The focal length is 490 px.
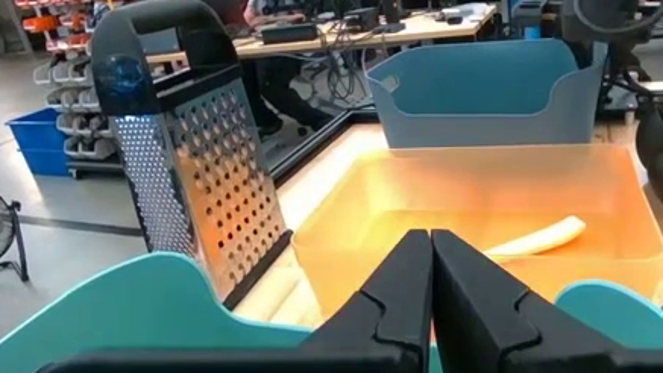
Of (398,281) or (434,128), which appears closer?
(398,281)

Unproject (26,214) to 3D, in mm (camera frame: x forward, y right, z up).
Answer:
(3056, -1760, -160)

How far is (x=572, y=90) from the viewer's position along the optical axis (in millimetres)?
449

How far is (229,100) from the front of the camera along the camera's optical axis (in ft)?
1.406

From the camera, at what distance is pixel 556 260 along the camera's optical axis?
30.4 cm

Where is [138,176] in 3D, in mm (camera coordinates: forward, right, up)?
(395, -147, 8)

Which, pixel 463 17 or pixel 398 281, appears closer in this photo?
pixel 398 281

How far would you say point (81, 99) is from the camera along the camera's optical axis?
10.404ft

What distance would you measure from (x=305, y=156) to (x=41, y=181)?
11.256 ft

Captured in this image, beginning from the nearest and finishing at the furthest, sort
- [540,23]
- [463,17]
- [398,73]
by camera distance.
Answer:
[540,23], [398,73], [463,17]

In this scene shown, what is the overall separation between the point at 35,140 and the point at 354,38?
245.9 cm

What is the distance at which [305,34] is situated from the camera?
2303mm

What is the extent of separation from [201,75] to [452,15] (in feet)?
6.814

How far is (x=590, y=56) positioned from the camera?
50.4 cm

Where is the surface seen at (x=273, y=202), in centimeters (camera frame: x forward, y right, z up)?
(49.1, -5.5, -1.5)

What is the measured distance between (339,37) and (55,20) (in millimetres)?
1960

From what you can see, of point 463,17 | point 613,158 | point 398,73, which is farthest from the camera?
point 463,17

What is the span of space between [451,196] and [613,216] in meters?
0.155

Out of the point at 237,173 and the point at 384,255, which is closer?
the point at 384,255

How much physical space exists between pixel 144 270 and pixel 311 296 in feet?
0.881

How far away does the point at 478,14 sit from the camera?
2.209 m

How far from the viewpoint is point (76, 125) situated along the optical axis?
10.654 feet

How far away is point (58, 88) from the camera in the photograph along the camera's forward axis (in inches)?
126.81
